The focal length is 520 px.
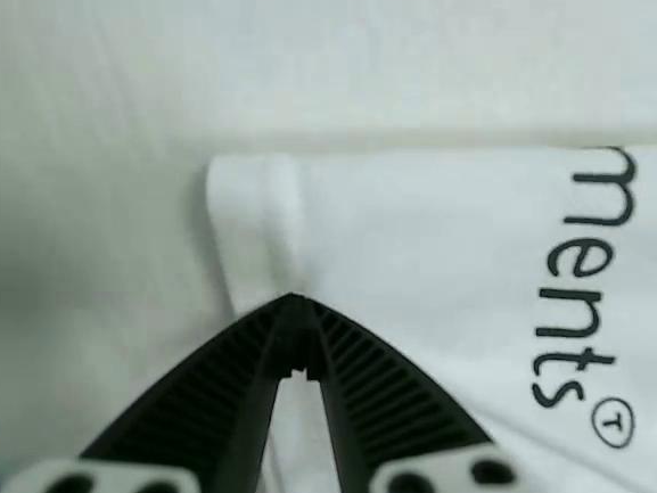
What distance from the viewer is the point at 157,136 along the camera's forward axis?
10.3 cm

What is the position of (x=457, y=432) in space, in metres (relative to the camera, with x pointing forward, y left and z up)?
(0.091, -0.022, -0.032)

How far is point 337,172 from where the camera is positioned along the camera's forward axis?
0.11 meters

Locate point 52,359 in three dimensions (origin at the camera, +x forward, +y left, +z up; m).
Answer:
(0.120, 0.064, -0.026)

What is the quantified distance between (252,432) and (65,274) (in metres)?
0.05

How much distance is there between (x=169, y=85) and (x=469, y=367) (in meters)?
0.09

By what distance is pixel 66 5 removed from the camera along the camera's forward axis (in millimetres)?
89

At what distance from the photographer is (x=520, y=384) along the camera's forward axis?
13.1 centimetres

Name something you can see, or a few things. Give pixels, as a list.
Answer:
- shirt (420, 249)
- lettering (586, 294)

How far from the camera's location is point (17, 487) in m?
0.07

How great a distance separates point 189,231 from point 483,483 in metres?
0.07

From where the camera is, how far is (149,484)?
0.07 meters

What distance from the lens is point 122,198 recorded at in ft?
0.35

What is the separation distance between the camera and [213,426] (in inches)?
3.55

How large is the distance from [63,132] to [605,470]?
0.15 m
